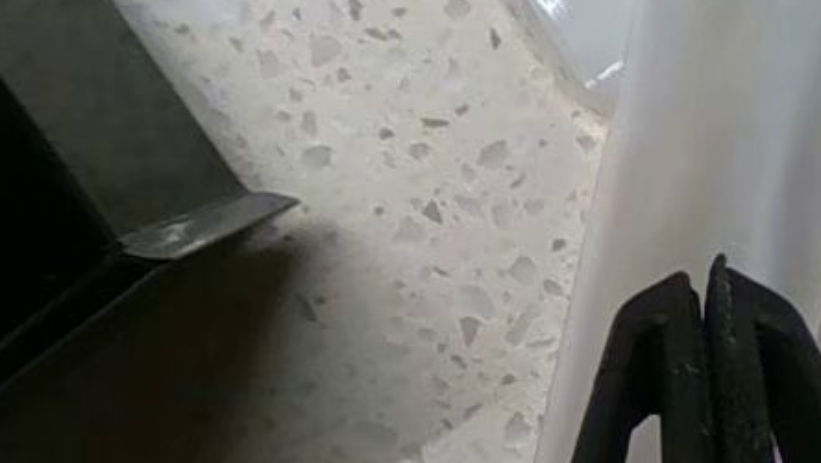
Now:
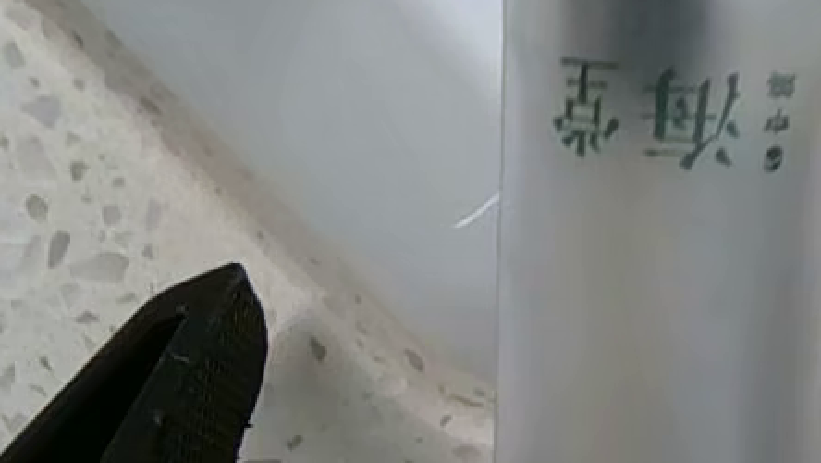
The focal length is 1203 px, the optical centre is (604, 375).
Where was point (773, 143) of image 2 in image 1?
out of view
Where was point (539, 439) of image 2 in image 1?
[642, 125]
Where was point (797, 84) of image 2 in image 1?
out of view
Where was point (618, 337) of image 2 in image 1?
[715, 44]
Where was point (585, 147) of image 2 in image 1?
out of view
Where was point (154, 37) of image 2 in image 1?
out of view
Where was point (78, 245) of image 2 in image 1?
out of view
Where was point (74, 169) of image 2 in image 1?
out of view
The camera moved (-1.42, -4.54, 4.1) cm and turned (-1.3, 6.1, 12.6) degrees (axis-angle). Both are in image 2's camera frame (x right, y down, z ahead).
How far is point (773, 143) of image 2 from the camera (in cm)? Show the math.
Match in image 1: out of view, so can't triangulate
Depth ~ 11.3 cm
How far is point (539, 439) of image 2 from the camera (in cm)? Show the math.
Match in image 1: (642, 125)
Lens distortion: small
Corrected for the turn = (642, 125) rotated by (1.3, -6.1, -12.6) degrees = (456, 107)
Disparity in y = 107 - 439 = -332 px
Pixels from centre = 107 - 375 = -268 px
Depth = (focal length * move down - pixels from centre * move ahead) / disparity = (1203 * (-4.54) - (-268) * 4.1) / (-332) = (-5461.62 - (-1098.8)) / (-332) = -4362.82 / (-332) = 13.1 cm
